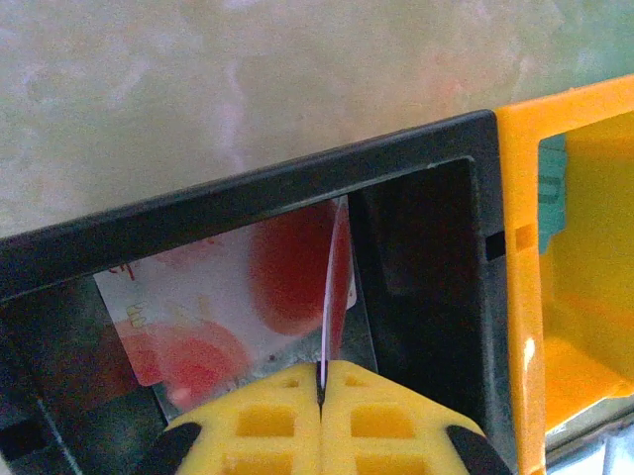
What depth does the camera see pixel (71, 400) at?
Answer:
8.2 cm.
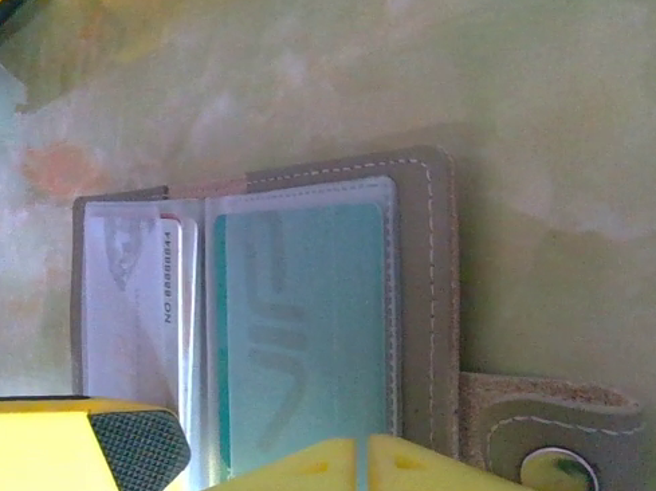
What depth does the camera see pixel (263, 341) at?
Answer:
12.1 cm.
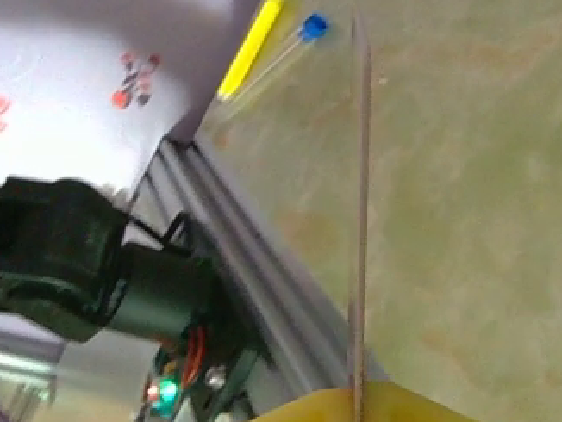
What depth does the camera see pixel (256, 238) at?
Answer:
47.6 cm.
